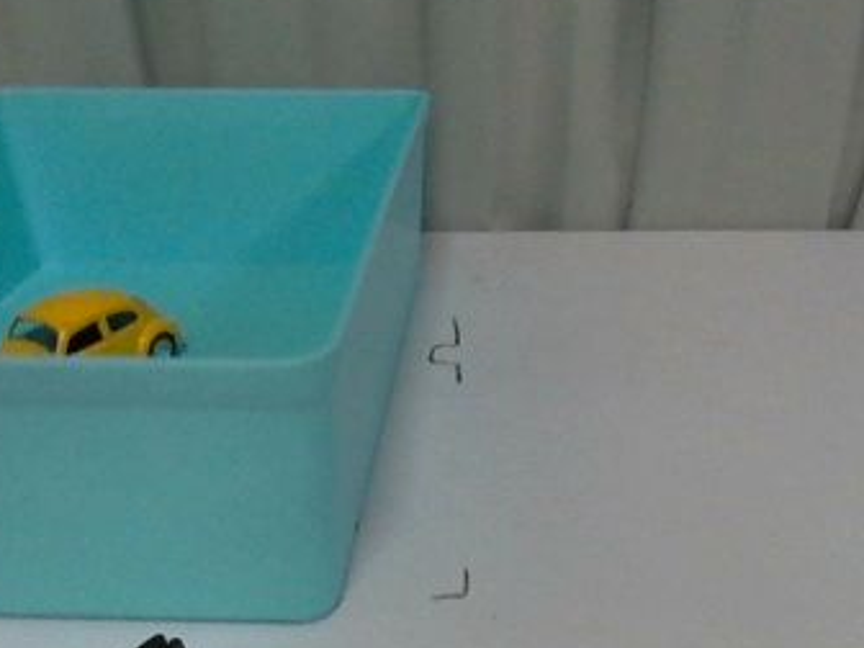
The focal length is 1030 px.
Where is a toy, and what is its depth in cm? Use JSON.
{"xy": [75, 322], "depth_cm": 47.8}
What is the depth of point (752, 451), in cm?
45.8
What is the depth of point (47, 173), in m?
0.57
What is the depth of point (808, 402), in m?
0.49
